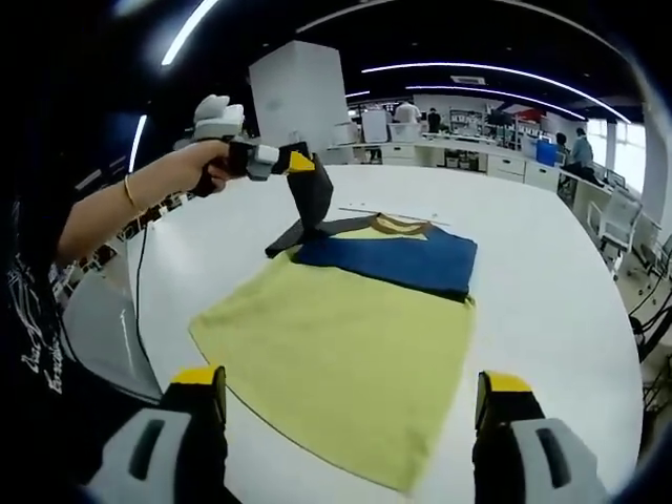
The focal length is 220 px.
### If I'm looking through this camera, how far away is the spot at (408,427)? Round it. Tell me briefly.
Estimated at 0.15 m.

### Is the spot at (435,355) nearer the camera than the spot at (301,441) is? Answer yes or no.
no

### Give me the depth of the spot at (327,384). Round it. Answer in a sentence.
Its depth is about 0.20 m.

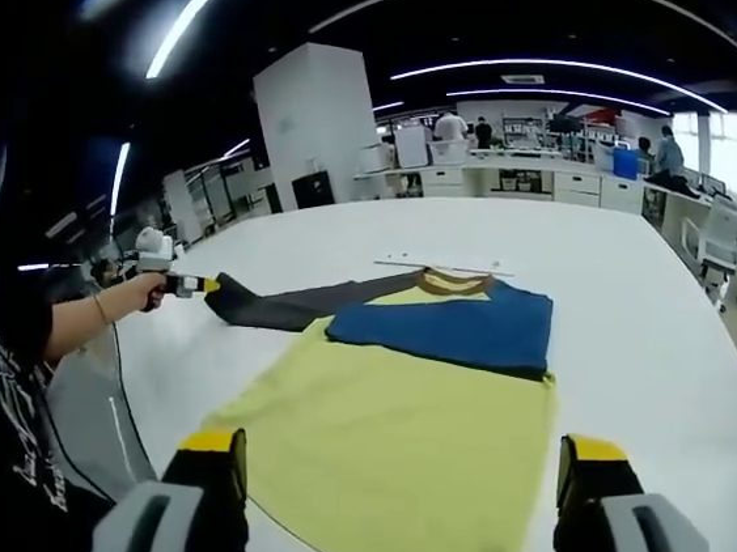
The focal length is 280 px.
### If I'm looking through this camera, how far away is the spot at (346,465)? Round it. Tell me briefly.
Estimated at 0.21 m.

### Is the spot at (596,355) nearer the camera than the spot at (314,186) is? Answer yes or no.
yes

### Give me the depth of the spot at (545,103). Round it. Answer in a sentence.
Its depth is about 4.21 m.

